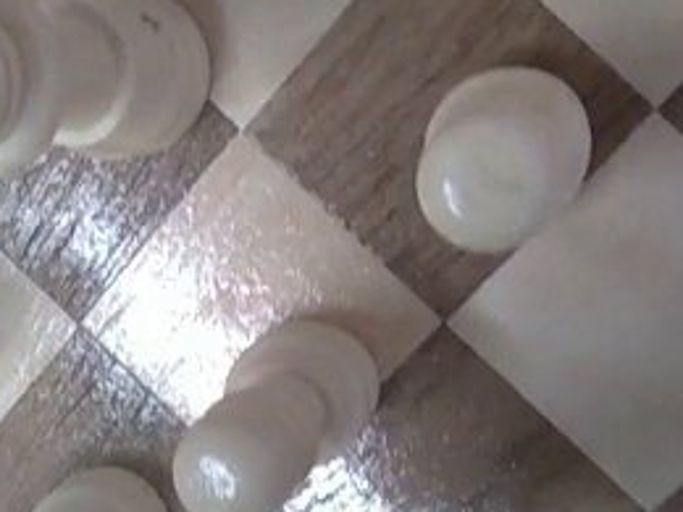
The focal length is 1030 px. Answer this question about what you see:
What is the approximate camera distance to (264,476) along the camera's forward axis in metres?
0.089

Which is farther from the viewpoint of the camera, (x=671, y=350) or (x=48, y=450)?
(x=48, y=450)

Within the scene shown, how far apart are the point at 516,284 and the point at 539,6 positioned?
0.092 ft

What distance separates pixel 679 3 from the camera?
0.096 m

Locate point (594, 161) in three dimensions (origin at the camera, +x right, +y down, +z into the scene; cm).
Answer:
(2.5, -0.9, 10.2)

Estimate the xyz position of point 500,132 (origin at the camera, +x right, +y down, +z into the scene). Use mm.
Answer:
(12, -9, 77)

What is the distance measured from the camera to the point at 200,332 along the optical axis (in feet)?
0.382

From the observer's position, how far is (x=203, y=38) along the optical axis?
109 mm

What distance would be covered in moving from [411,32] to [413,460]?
0.046 m

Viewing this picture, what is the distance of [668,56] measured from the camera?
9.8cm

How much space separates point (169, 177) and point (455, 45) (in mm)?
34

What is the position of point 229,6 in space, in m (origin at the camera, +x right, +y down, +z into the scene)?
(-0.012, -0.026, 0.108)

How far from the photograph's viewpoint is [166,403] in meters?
0.120

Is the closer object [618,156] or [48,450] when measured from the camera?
[618,156]

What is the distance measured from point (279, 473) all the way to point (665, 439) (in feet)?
0.137

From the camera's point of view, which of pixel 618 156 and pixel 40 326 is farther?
pixel 40 326

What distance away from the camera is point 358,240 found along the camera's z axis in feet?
0.359

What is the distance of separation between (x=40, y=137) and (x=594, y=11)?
0.173 feet

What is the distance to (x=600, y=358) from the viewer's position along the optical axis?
105mm

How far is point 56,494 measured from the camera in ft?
0.389
